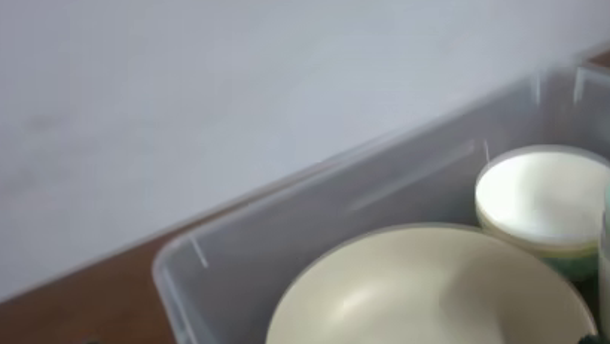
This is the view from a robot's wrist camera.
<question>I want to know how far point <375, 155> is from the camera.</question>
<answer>Roughly 37.3 centimetres.</answer>
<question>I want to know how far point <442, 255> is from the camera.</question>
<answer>Roughly 37.5 centimetres.</answer>
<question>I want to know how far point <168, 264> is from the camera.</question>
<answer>Roughly 32.6 centimetres.</answer>
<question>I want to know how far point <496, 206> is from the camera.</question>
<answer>Roughly 40.0 centimetres.</answer>
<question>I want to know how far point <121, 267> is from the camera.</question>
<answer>Roughly 55.3 centimetres.</answer>
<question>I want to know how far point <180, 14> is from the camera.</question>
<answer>Roughly 49.6 centimetres.</answer>
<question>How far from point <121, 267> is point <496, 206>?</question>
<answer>Roughly 40.5 centimetres.</answer>
